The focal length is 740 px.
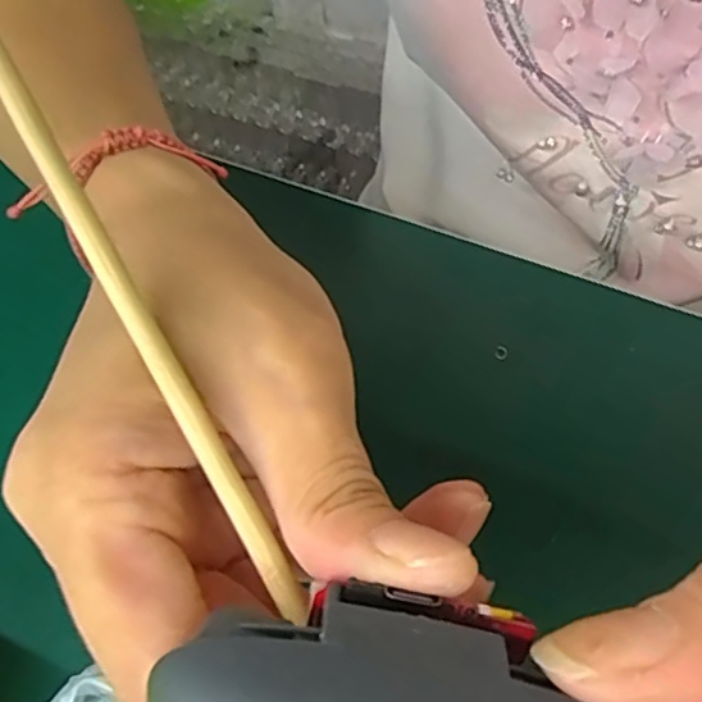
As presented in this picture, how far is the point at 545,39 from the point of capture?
23.7 cm

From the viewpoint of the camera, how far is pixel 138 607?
117 millimetres

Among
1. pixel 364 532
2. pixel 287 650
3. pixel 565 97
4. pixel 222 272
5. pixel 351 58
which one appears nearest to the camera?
pixel 287 650

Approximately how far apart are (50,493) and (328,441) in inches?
1.86

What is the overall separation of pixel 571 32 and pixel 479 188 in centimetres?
12.3

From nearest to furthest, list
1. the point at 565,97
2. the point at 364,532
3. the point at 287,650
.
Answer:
the point at 287,650
the point at 364,532
the point at 565,97

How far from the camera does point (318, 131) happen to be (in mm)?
926

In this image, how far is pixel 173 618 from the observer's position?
0.117 meters

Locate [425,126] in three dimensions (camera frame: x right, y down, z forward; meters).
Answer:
(0.038, -0.111, 0.380)

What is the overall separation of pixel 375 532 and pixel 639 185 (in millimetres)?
196

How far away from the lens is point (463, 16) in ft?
0.797

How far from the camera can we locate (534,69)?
0.247 m

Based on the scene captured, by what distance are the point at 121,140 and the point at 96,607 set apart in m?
0.118

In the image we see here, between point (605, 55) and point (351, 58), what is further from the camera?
point (351, 58)

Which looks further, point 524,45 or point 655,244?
point 655,244

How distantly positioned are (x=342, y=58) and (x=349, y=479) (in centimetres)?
83.8

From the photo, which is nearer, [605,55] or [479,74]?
[605,55]

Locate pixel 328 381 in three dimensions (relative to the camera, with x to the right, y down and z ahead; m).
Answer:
(-0.004, 0.006, 0.137)

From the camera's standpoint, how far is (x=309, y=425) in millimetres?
133

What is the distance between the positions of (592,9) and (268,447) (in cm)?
16.8

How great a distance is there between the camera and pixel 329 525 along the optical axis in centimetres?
12.3

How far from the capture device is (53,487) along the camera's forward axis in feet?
0.404

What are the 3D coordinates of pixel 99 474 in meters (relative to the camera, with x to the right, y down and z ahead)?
(-0.042, 0.021, 0.124)
